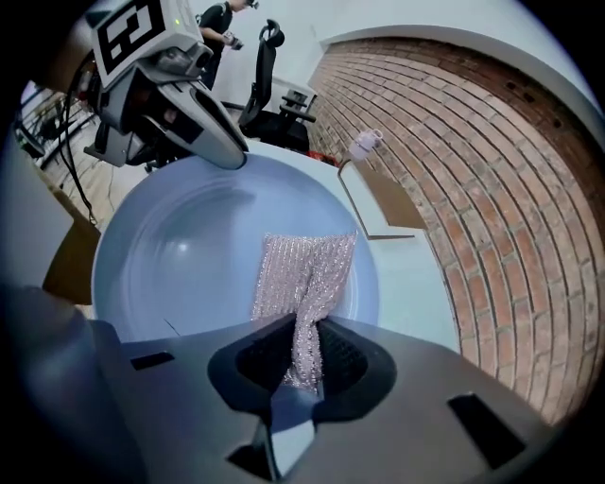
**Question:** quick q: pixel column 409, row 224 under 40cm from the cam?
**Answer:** yep

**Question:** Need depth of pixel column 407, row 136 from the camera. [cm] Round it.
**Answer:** About 44cm from the camera.

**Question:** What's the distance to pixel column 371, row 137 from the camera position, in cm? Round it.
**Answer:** It's 47cm away.

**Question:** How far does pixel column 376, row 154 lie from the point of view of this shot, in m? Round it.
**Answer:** I'd estimate 0.59m.

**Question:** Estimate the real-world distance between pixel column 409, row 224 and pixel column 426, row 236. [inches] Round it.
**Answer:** Just about 11in.

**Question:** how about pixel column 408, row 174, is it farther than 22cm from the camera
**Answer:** yep

